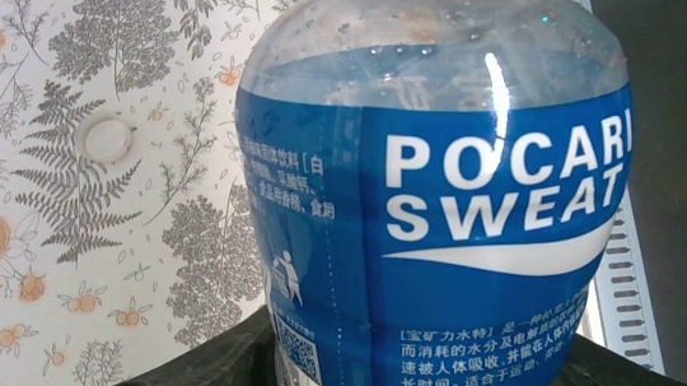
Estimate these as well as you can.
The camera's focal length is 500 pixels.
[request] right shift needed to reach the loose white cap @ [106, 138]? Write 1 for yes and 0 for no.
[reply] 0
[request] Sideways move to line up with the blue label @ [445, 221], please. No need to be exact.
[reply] 4 mm to the right
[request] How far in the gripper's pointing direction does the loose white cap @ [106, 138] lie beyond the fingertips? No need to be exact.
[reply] Approx. 232 mm
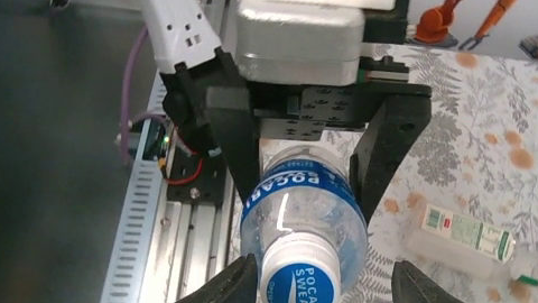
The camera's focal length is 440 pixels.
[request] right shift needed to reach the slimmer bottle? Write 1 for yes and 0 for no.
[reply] 1
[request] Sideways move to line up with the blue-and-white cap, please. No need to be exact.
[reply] 9 mm to the left
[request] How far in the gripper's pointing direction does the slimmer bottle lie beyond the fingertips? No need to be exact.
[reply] Approx. 236 mm
